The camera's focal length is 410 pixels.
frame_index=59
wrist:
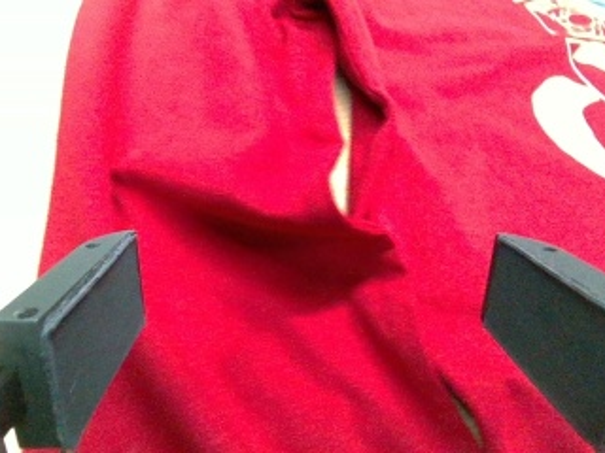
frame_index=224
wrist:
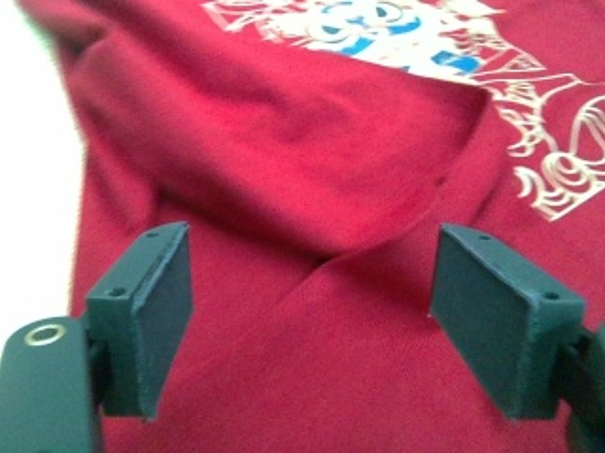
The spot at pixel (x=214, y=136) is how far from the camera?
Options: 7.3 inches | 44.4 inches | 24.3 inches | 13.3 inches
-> 7.3 inches
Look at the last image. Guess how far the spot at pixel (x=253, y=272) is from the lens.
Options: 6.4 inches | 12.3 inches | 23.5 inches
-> 6.4 inches
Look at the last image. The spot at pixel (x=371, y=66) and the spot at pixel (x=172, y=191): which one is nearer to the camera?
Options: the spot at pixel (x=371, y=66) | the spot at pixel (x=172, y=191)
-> the spot at pixel (x=172, y=191)
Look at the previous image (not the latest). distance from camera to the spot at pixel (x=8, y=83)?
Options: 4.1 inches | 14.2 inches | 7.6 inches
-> 7.6 inches
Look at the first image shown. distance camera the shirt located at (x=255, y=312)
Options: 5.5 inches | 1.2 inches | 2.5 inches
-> 5.5 inches
